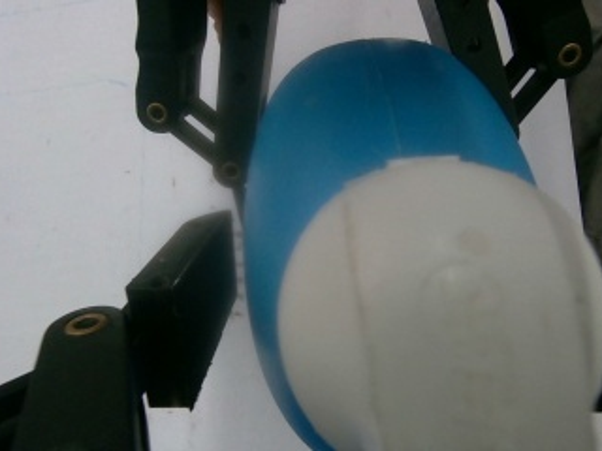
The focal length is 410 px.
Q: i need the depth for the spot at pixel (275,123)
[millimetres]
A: 83 mm
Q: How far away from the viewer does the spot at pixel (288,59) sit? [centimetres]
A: 30.3 cm
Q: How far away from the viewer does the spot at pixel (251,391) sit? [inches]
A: 10.9 in
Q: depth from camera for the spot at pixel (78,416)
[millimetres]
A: 63 mm
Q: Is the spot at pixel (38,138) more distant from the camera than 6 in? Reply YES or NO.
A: YES
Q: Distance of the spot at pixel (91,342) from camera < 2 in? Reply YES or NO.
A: NO
